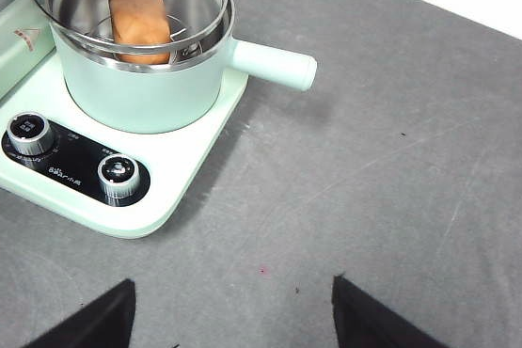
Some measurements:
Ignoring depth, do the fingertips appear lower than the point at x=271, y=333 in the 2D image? No.
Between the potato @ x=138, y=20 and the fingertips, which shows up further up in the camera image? The potato @ x=138, y=20.
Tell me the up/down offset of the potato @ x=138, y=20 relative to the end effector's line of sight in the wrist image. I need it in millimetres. 76 millimeters up.
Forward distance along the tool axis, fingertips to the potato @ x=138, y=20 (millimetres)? Roughly 280 millimeters.
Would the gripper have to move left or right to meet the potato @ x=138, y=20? Left.
